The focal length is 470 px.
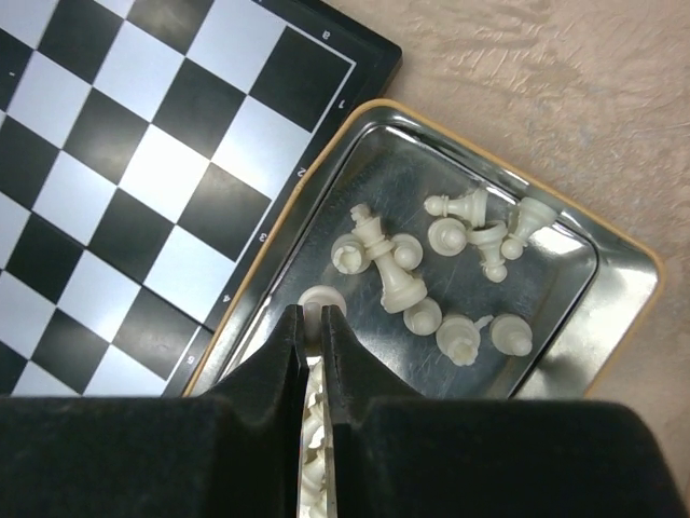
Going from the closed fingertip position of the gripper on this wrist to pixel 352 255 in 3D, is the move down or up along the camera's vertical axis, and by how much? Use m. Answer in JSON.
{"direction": "up", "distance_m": 0.019}

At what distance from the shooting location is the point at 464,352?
0.181 meters

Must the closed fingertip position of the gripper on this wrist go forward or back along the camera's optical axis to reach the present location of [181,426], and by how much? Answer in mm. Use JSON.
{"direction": "back", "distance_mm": 117}

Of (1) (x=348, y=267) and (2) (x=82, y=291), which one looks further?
(2) (x=82, y=291)

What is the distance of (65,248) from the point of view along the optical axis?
0.676 feet

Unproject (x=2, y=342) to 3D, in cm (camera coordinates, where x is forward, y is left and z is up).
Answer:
(21.4, 16.5, -4.0)

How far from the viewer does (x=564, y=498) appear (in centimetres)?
3.0

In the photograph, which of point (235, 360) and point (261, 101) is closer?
point (261, 101)

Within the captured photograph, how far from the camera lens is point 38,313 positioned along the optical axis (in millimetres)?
210

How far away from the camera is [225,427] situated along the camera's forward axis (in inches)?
1.39

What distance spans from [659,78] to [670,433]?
0.484 ft

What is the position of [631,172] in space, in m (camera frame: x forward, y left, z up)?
(0.197, -0.117, 0.035)

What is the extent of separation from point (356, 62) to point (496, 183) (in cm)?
7.5

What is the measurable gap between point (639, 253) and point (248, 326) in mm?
152

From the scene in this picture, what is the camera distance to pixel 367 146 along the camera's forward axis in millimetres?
201

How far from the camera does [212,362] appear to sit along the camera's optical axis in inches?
7.99

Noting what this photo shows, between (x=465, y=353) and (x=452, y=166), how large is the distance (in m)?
0.077

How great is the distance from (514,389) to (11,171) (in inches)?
9.65

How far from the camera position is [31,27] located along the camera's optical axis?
198 mm

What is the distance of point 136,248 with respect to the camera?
0.666 feet

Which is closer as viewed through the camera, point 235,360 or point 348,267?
point 348,267

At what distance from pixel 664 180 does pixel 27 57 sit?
27.6cm

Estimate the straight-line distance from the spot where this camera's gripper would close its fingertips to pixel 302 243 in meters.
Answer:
0.065

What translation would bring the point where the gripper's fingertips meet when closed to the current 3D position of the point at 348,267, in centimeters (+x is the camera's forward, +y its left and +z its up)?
(3.8, -1.2, 1.4)

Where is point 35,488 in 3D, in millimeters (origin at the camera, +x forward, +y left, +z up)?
(29, 20, -15)
